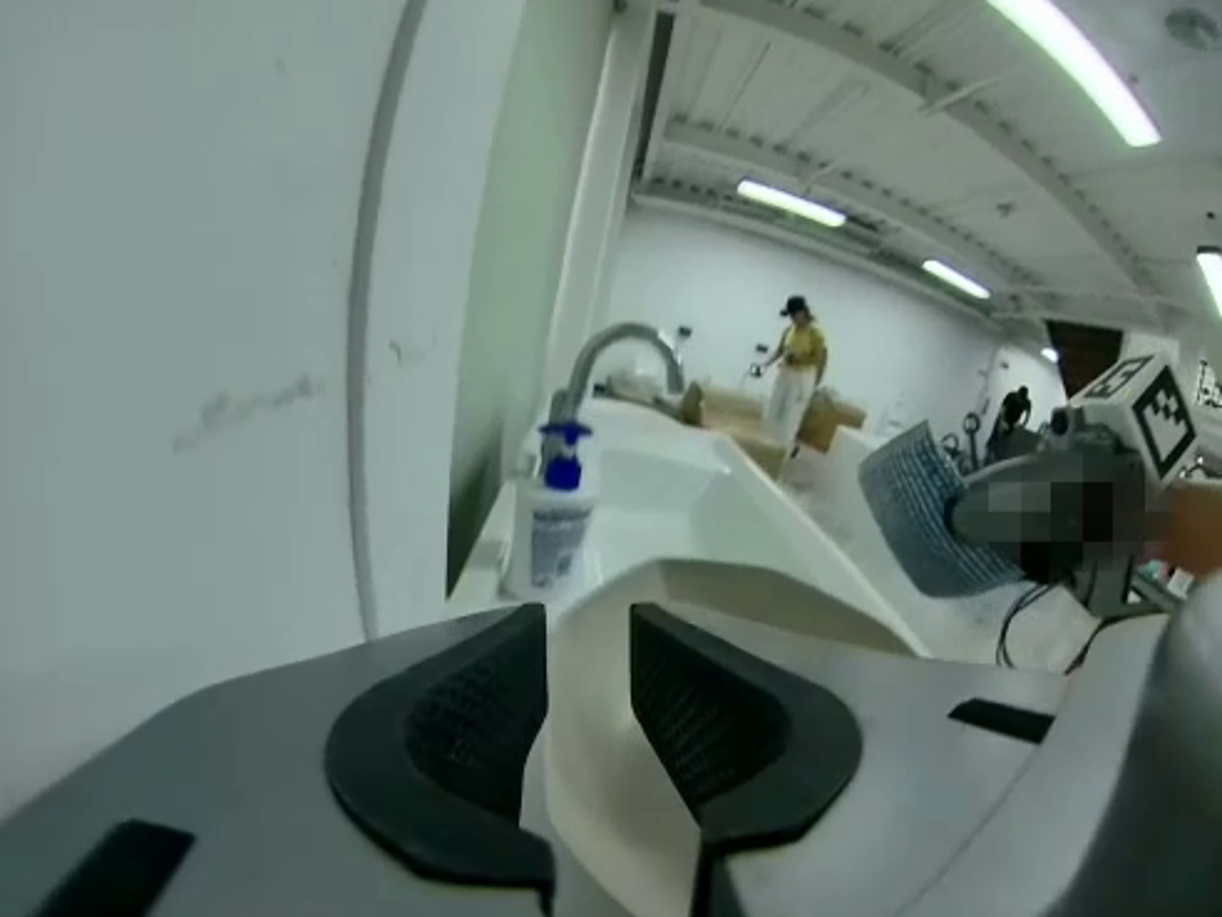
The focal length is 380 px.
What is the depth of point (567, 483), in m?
0.31
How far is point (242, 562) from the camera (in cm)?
7.1
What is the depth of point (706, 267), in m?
3.73
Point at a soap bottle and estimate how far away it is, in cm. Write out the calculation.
Pixel: (552, 498)
Opposite edges: (517, 505), (590, 515)
Size in the image = √((590 − 517)² + (515 − 505)²) = 74 px
True size ≈ 6.4 cm
Distance = focal length × true size ÷ size in the image = 380 × 6.4 ÷ 74 = 32.9 cm
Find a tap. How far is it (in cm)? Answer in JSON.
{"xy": [567, 401], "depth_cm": 47.4}
